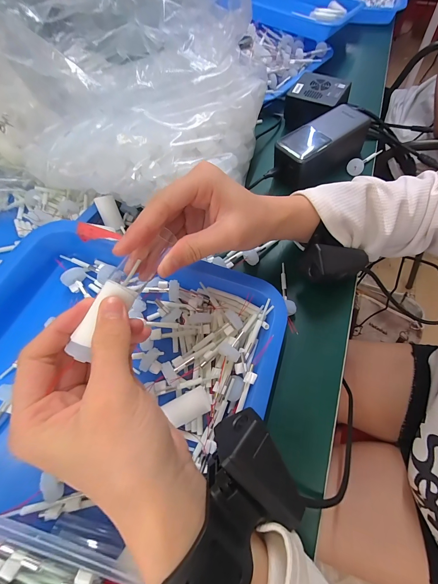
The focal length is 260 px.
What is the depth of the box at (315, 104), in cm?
39.4
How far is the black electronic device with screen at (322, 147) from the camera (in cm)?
34.2
